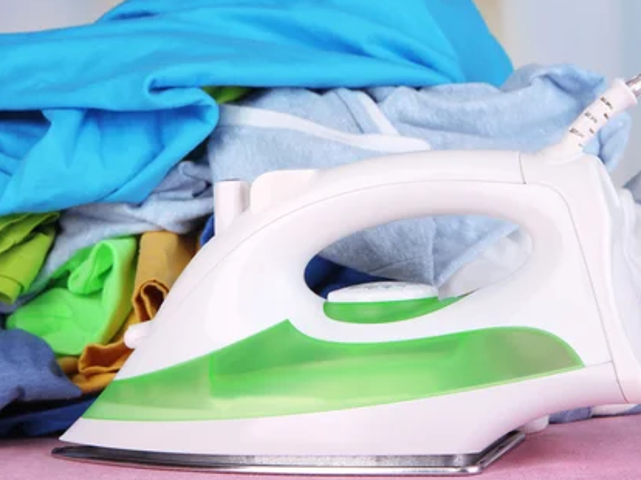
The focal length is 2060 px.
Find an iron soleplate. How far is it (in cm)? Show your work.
Position in the image: (302, 463)
Endpoints: (56, 454), (511, 449)
Size in the image = sqrt((511 - 56)^2 + (454 - 449)^2) = 455 px
Actual size ≈ 20.2 cm
Depth = focal length * actual size / size in the image = 2060 * 20.2 / 455 = 91.5 cm
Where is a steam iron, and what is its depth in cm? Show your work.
Position in the image: (383, 336)
Endpoints: (53, 452), (634, 271)
Size in the image = sqrt((634 - 53)^2 + (452 - 271)^2) = 609 px
Actual size ≈ 27.1 cm
Depth = focal length * actual size / size in the image = 2060 * 27.1 / 609 = 91.7 cm
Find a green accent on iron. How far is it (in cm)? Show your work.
Position in the image: (330, 372)
Endpoints: (84, 414), (576, 353)
Size in the image = sqrt((576 - 84)^2 + (414 - 353)^2) = 496 px
Actual size ≈ 22.2 cm
Depth = focal length * actual size / size in the image = 2060 * 22.2 / 496 = 92.2 cm
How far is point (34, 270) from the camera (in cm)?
107.9
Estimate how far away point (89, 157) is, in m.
1.06
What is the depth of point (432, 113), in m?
1.08
